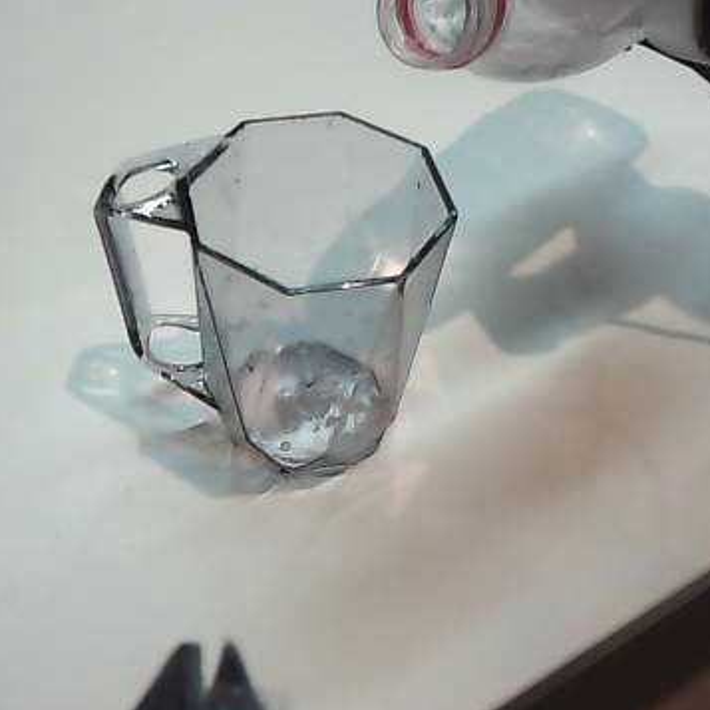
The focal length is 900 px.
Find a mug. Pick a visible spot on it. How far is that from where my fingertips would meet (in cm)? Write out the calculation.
Where the fingertips would meet: at (207, 680), depth ≈ 9.5 cm
Mug: at (307, 289), depth ≈ 24.3 cm
Forward = object depth − fingertip depth = 24.3 − 9.5 = 14.8 cm
Right of the fingertips ≈ 1.2 cm
Down from the fingertips ≈ -4.6 cm
Total distance = √(forward² + right² + down²) = √(14.8² + 1.2² + (-4.6)²) = 15.5 cm
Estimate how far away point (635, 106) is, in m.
0.47
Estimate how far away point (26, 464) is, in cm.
31.6
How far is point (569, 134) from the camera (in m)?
0.45
